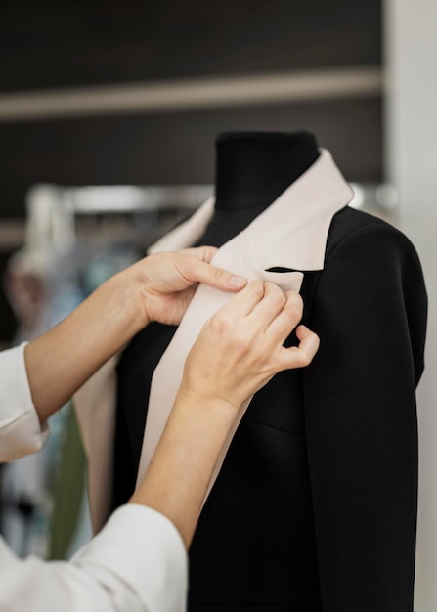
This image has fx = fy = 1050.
How far is the spot at pixel 195,418 to the blazer lapel at 248,259?
1) 49.0 cm
2) 22.8 cm
2)
The blazer lapel at 248,259 is how far from the camera?
1) 120.9 cm
2) 55.6 cm
3) 25.6 cm
4) 262.6 cm
1)
Next, the distance between the spot at pixel 13,421 and the cuff of white sleeve at 141,556.
1) 75.7 cm
2) 37.6 cm
2)
Is the cuff of white sleeve at 141,556 at a shallower depth than the spot at pixel 381,279?
1) Yes
2) No
1)
From the camera, how far is the spot at pixel 13,421?
1) 246.3 cm
2) 468.7 cm
3) 129.5 cm
4) 68.0 cm
3)
Estimate how far from the lens the spot at pixel 195,418 is.
1) 178.4 cm
2) 298.0 cm
3) 106.8 cm
4) 63.9 cm
3)
How far apart are the spot at pixel 12,410 and the spot at pixel 381,279 in real space, point to point?
1) 94.7 cm
2) 49.0 cm
2)
